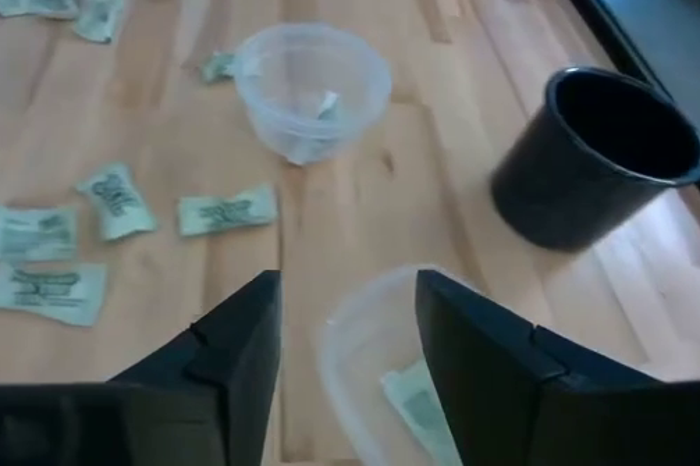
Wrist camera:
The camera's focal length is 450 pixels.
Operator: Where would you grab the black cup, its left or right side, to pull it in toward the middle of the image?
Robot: left
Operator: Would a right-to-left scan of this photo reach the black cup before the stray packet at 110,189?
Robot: yes
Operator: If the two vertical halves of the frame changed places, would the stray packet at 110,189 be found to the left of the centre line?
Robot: no
